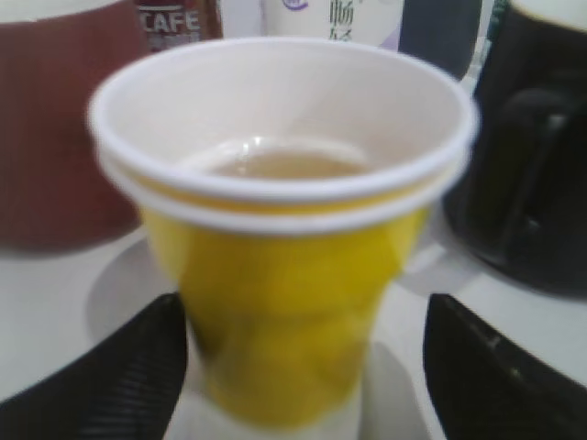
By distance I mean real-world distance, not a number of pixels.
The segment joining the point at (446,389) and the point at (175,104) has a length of 3.5 inches.
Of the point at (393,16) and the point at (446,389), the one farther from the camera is the point at (393,16).
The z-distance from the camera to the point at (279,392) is 4.1 inches.
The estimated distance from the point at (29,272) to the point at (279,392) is 4.1 inches.
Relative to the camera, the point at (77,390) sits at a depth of 2.8 inches.
